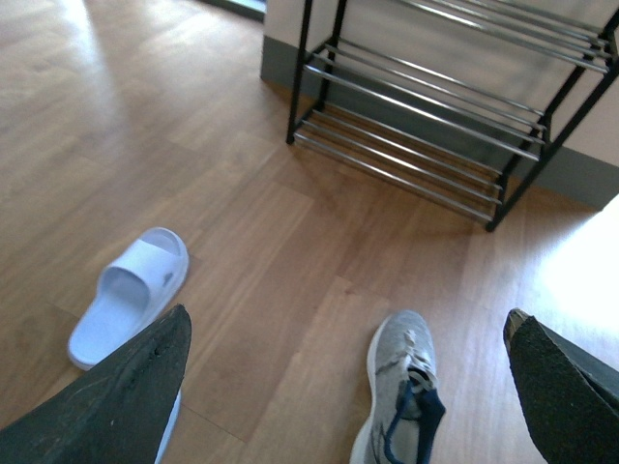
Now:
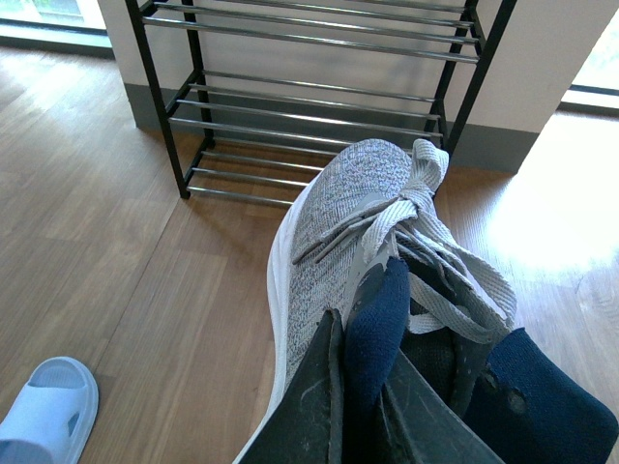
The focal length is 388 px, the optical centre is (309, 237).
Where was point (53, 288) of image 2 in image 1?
[170, 177]
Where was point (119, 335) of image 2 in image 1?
[215, 228]
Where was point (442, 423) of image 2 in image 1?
on the gripper
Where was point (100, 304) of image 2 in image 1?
[204, 200]
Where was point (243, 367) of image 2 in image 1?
[311, 284]
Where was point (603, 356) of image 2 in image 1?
out of view
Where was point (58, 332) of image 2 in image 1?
[168, 211]
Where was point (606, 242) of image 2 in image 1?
out of view
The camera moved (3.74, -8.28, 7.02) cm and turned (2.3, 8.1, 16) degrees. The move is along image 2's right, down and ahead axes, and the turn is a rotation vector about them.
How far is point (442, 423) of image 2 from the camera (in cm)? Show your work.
Match in image 1: it moves with the camera, so can't triangulate
Estimated depth ≈ 6.1 cm
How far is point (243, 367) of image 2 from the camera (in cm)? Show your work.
Match in image 1: (311, 284)
Lens distortion: small
Corrected for the turn = (311, 284) rotated by (-2.3, -8.1, -16) degrees = (272, 305)
Disparity in y = 305 − 367 = -62 px
Pixels from centre = 305 − 237 = 68 px
Depth = (focal length × move down − pixels from centre × move ahead) / disparity = (388 × (-8.28) − 68 × 7.02) / (-62) = (-3212.64 − 477.36) / (-62) = -3690 / (-62) = 59.5 cm
